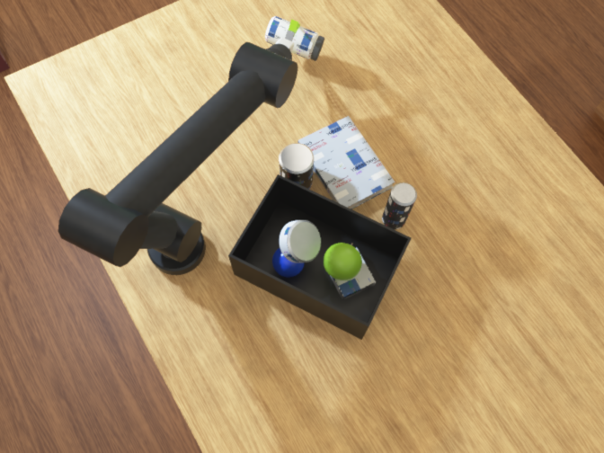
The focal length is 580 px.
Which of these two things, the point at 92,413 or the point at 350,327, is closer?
the point at 350,327

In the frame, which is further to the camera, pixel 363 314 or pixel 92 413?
pixel 92 413

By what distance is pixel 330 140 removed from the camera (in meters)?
1.330

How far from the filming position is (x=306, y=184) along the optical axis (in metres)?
1.269

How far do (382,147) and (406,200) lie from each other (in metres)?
0.241

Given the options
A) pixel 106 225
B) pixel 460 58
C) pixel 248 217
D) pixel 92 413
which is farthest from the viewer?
pixel 92 413

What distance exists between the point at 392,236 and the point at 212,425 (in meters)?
0.508

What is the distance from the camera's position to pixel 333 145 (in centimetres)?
132.6

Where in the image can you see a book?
[347,164]

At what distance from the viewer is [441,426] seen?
1122 millimetres

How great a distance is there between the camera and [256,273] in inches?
44.69

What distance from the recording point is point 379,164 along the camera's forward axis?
1.309 metres

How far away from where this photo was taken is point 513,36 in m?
2.525

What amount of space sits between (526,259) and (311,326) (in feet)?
1.617

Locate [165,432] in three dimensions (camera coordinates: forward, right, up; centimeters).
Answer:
(188.5, -43.9, -66.5)

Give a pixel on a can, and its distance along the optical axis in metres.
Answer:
(299, 241), 1.145 metres

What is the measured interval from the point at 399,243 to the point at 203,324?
1.420 feet

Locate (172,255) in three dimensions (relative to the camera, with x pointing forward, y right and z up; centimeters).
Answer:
(112.5, -25.0, -5.6)

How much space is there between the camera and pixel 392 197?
3.816ft
